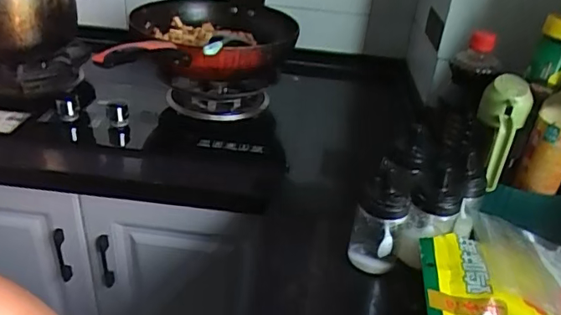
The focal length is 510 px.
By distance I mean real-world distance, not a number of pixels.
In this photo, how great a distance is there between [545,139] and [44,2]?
802 millimetres

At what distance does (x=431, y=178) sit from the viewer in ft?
2.047

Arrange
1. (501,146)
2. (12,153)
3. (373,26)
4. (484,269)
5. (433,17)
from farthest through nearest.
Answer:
(373,26)
(433,17)
(12,153)
(501,146)
(484,269)

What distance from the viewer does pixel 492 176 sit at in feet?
2.260

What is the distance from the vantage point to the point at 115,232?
2.681ft

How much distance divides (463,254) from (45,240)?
653 millimetres

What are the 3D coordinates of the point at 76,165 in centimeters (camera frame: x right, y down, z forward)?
(-31.7, 1.2, 78.8)

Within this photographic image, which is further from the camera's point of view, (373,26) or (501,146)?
(373,26)

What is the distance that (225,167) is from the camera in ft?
2.805

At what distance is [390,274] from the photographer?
66.6cm

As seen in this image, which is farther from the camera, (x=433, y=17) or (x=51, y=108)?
(x=433, y=17)

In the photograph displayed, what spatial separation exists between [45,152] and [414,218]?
57.7 centimetres

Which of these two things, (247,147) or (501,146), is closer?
(501,146)

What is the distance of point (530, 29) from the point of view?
2.815ft

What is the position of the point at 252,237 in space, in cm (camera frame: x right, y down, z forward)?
(-4.6, 13.0, 82.4)

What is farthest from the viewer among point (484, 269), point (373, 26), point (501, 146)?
point (373, 26)

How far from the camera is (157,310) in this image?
2.916ft

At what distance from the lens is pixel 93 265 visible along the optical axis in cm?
85.2

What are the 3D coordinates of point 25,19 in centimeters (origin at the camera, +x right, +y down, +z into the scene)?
(-42.9, -23.2, 85.4)

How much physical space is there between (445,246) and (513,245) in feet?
0.296

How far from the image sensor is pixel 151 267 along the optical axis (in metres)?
0.858

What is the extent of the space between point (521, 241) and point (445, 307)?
169mm

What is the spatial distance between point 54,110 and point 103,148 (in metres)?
0.107
